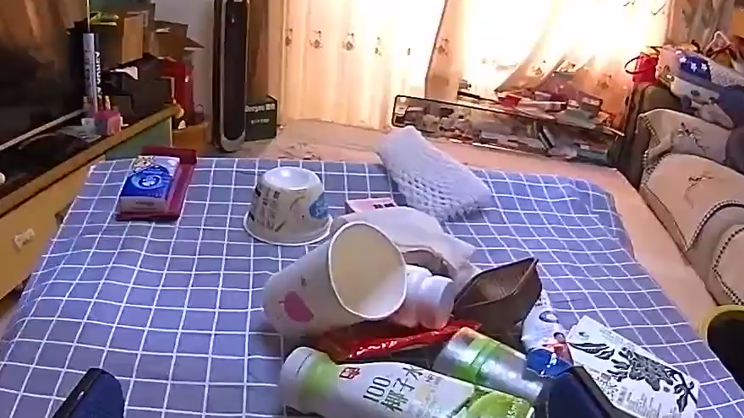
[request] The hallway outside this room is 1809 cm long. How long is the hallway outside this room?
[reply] The hallway outside this room is 1809 cm long.
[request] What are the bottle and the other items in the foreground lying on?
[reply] They are lying on a blue cloth with a white grid pattern.
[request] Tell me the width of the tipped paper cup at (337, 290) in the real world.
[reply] approx. 0.05 m
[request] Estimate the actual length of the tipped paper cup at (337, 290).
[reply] approx. 0.10 m
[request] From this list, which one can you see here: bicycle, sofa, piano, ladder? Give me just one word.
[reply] Sofa
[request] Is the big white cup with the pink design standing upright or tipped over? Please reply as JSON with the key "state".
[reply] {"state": "tipped over"}
